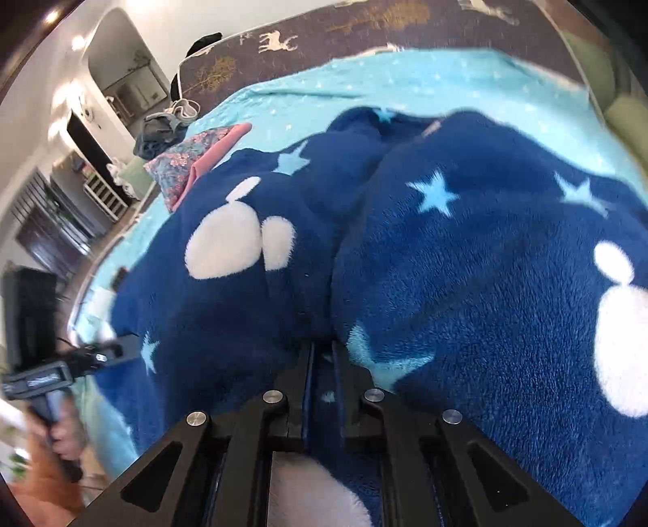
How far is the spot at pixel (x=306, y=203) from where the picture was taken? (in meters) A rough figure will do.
0.13 meters
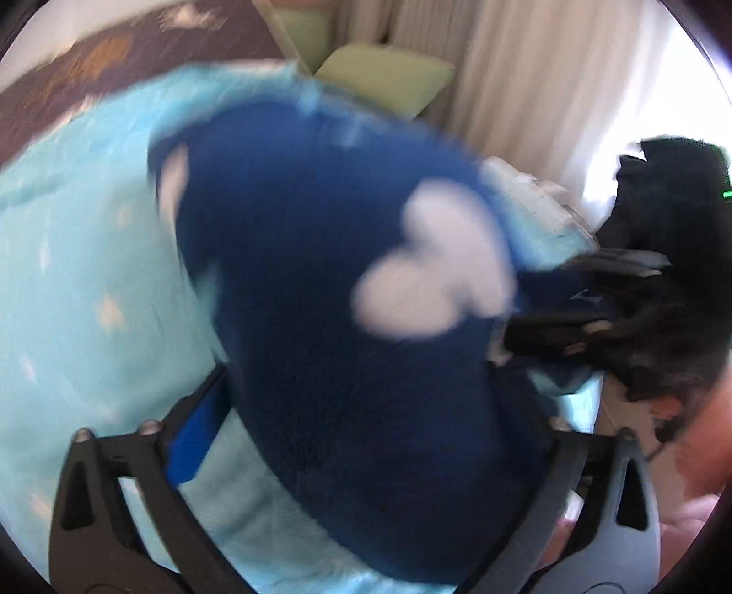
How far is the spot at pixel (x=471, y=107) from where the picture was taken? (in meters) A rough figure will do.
0.88 meters
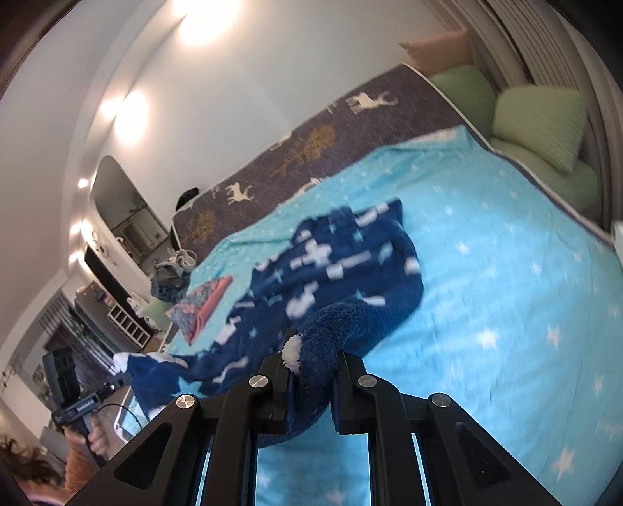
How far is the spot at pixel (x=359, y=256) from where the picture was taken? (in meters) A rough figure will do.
0.38 meters
